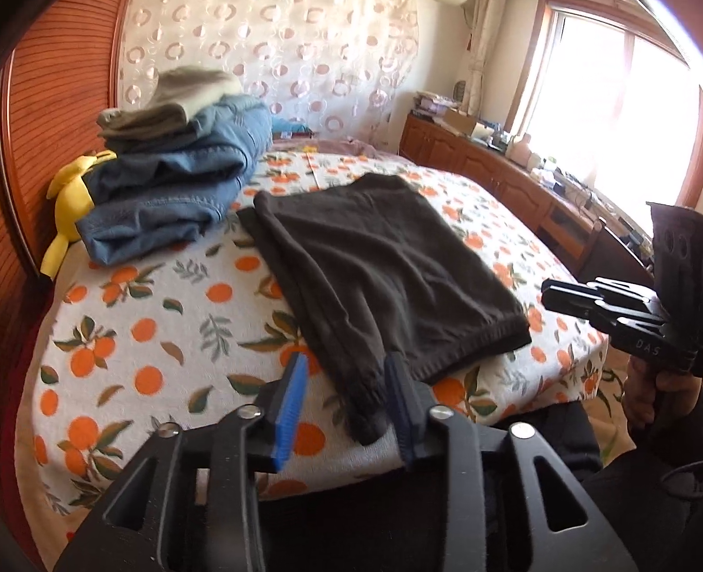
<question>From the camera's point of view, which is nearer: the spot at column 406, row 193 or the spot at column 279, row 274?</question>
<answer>The spot at column 279, row 274.</answer>
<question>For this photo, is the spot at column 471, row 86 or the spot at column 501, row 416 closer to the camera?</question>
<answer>The spot at column 501, row 416.</answer>
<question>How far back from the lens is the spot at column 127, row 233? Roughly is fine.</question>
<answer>178 mm.</answer>
